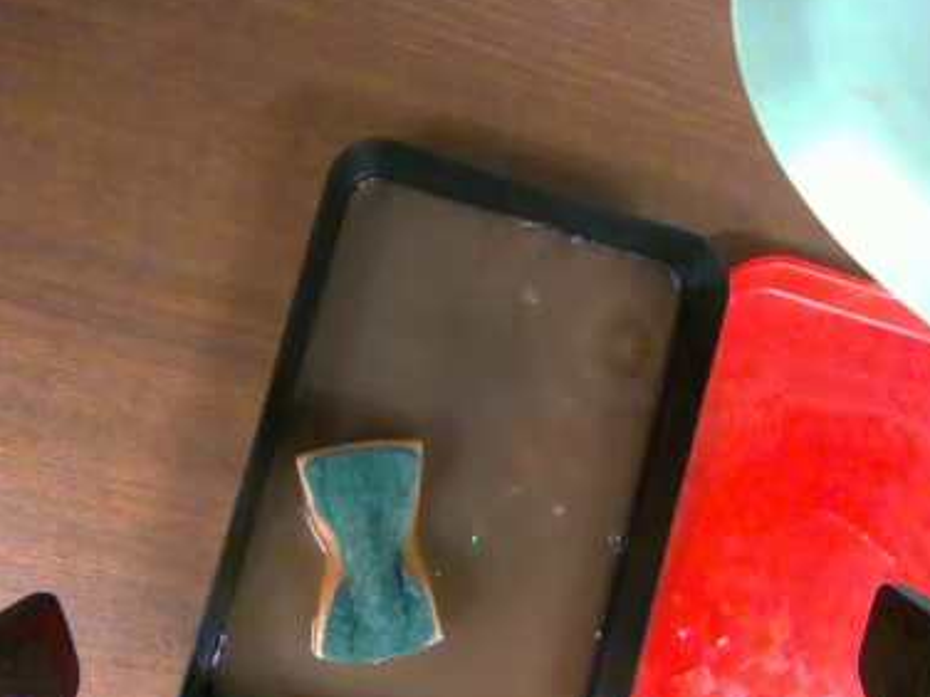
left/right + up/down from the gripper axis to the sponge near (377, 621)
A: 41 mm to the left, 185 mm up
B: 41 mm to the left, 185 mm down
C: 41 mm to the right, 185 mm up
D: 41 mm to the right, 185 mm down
B
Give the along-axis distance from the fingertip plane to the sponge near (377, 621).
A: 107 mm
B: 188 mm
B
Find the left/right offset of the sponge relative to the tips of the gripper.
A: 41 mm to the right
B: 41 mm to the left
B
